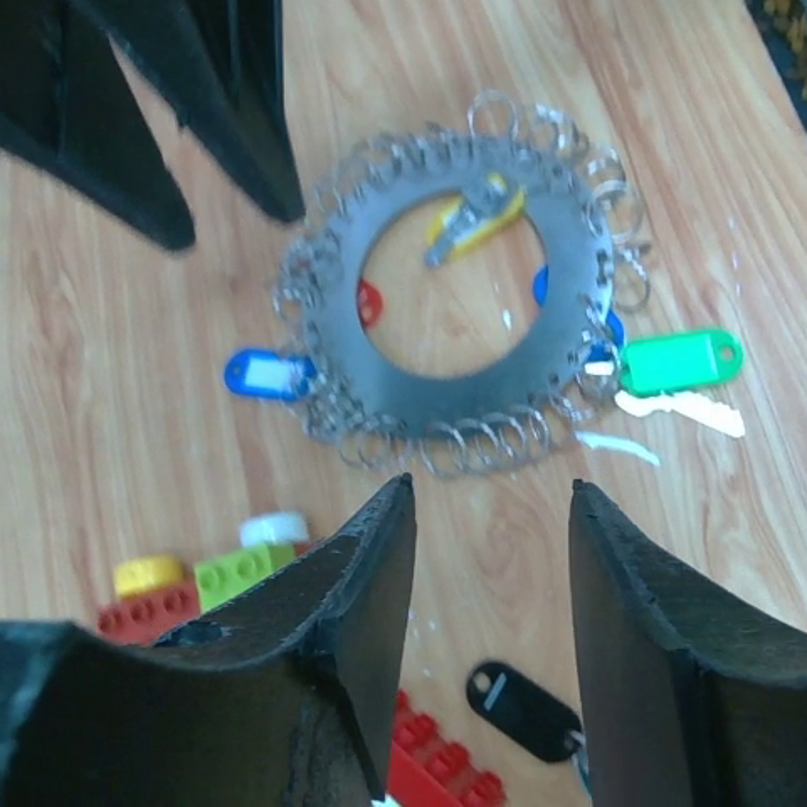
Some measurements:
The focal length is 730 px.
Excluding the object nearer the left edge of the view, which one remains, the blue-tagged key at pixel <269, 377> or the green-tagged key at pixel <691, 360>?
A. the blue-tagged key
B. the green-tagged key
B.
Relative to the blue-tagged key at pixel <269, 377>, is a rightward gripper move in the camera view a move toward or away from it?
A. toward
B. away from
B.
